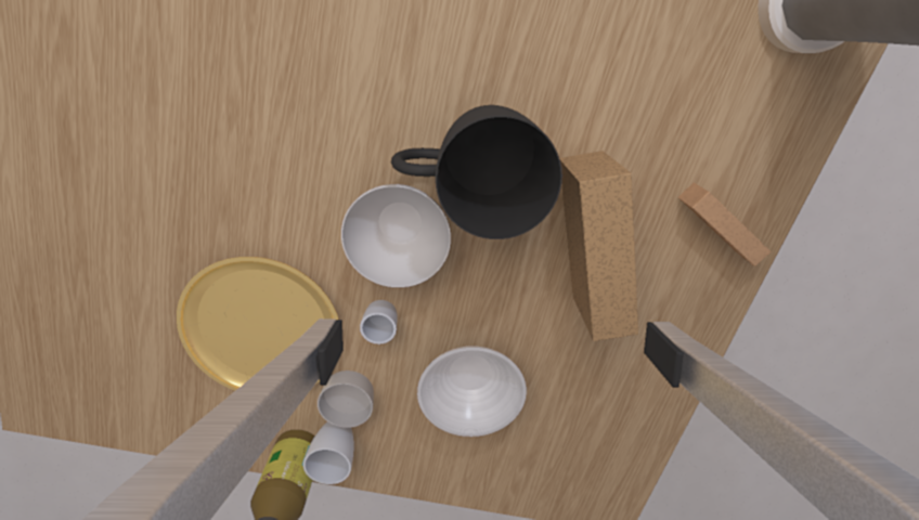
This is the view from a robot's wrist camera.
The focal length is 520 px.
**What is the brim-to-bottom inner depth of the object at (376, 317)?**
1 inch

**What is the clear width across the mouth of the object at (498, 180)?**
4 inches

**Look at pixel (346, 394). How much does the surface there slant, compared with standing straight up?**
90 degrees

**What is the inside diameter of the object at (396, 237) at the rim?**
4 inches

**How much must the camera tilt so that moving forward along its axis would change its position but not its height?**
67 degrees

